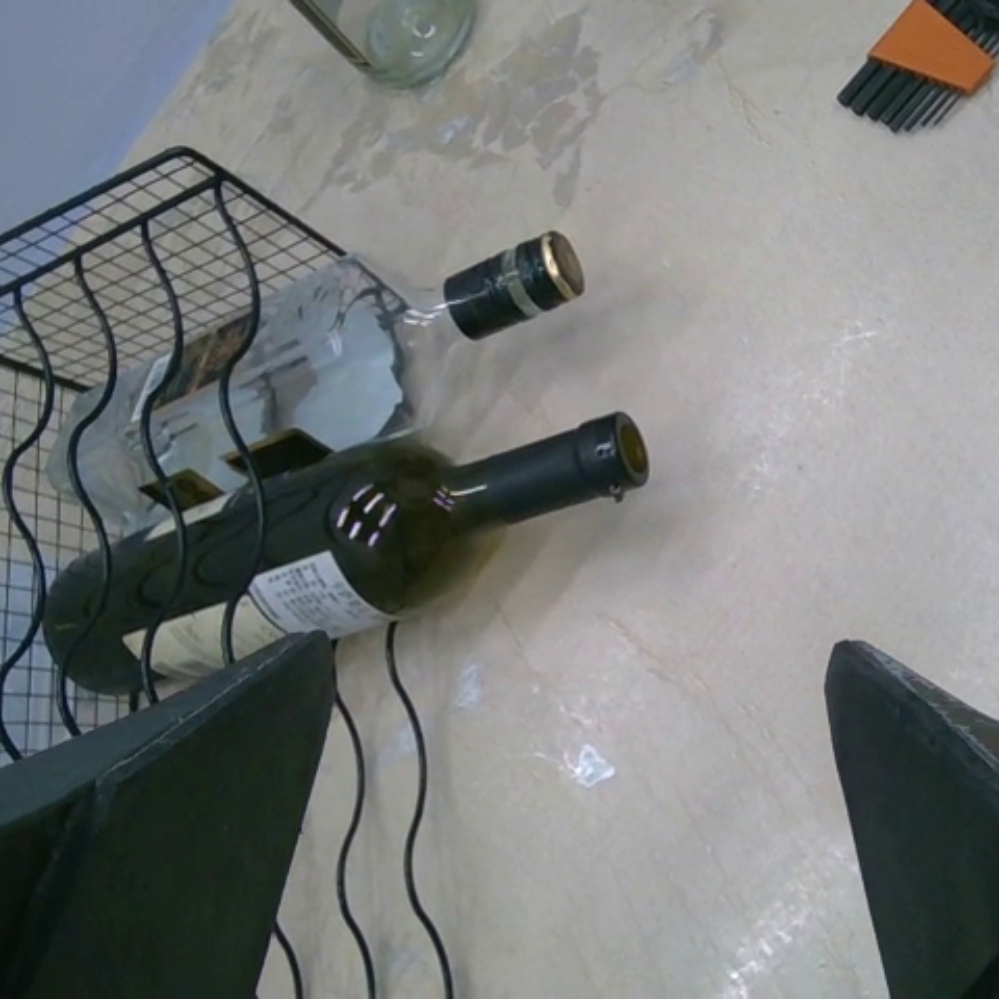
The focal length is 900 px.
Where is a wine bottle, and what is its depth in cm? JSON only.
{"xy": [381, 515], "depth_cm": 35.1}
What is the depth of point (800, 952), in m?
0.323
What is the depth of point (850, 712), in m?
0.132
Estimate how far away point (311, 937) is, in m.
0.400
